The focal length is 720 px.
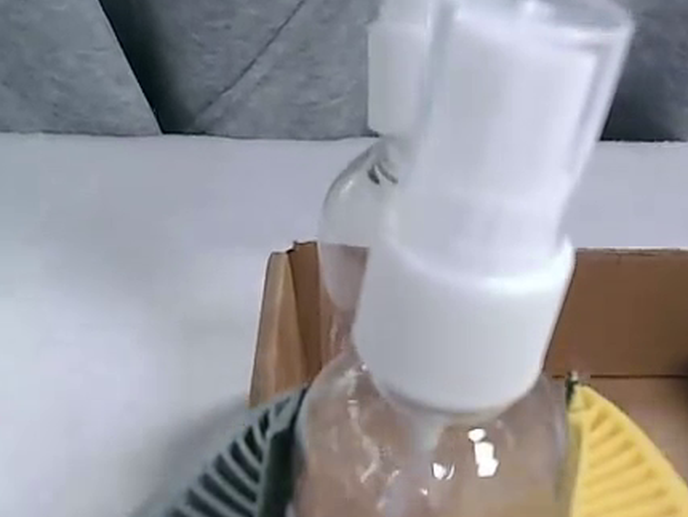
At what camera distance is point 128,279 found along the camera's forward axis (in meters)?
0.342

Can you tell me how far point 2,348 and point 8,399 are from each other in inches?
1.19

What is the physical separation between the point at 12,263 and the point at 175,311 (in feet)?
0.293

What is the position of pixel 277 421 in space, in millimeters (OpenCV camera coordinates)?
(-11, 26, 116)

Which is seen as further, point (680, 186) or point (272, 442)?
point (680, 186)

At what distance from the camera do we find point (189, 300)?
330mm

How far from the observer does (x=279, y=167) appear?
0.419 m

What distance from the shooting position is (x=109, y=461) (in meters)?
0.261

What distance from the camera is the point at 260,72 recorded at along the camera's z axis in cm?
43.1

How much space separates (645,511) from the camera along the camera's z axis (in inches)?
3.78

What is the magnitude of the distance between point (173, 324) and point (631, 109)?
1.009 feet

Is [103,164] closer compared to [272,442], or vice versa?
[272,442]

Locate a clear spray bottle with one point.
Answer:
(424, 506)

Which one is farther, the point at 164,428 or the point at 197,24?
the point at 197,24

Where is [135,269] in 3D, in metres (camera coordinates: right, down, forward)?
(-0.097, 0.006, 0.347)

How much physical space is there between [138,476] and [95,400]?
0.137 ft

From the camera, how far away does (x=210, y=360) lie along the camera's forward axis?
0.298 m

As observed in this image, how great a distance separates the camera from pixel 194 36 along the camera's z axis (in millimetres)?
420
